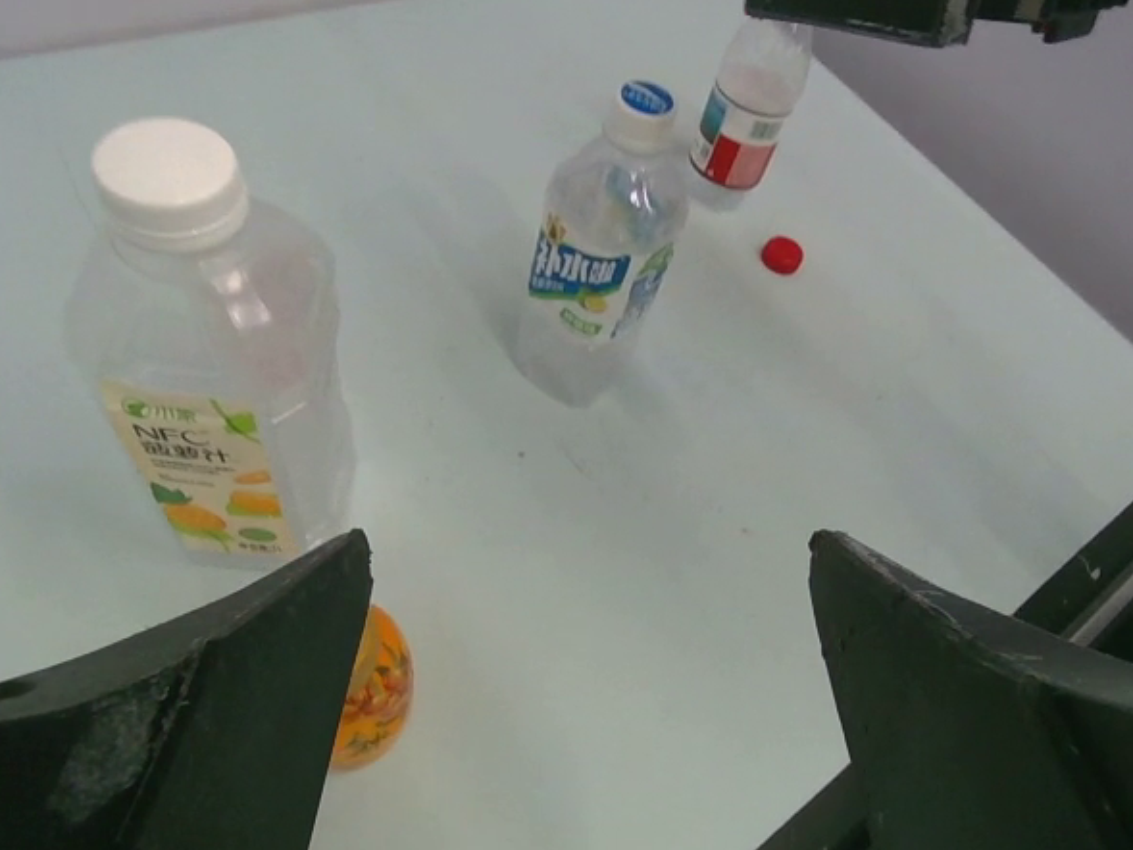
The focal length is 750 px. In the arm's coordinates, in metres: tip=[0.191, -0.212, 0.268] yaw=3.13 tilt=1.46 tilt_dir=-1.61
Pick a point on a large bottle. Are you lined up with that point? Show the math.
Large bottle: at (202, 308)
Spot straight below the gripper: (479, 781)
Gap right in the picture ≈ -0.112 m
Gap up in the picture ≈ 0.105 m
Picture right, in the arm's axes = (cos(yaw), sin(yaw)) = (cos(3.13), sin(3.13)) = (-1.000, 0.012)
Picture up, in the arm's axes = (-sin(yaw), cos(yaw)) = (-0.012, -1.000)
Move = gap right × picture right + gap up × picture up = -0.112 × (-1.000, 0.012) + 0.105 × (-0.012, -1.000) = (0.111, -0.106) m
New position = tip + move = (0.191, -0.212) + (0.111, -0.106) = (0.302, -0.318) m
Distance to move = √(0.111² + (-0.106)²) = 0.153 m
Lined up (within 0.02 m)? 0.153 ≥ 0.02, so no
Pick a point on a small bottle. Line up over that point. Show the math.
Small bottle: at (618, 199)
Spot straight below the gripper: (479, 781)
Gap right in the picture ≈ 0.035 m
Gap up in the picture ≈ 0.233 m
Picture right, in the arm's axes = (cos(yaw), sin(yaw)) = (cos(3.13), sin(3.13)) = (-1.000, 0.012)
Picture up, in the arm's axes = (-sin(yaw), cos(yaw)) = (-0.012, -1.000)
Move = gap right × picture right + gap up × picture up = 0.035 × (-1.000, 0.012) + 0.233 × (-0.012, -1.000) = (-0.038, -0.233) m
New position = tip + move = (0.191, -0.212) + (-0.038, -0.233) = (0.153, -0.445) m
Distance to move = √((-0.038)² + (-0.233)²) = 0.236 m
Lined up already (within 0.02 m)? 0.236 ≥ 0.02, so no
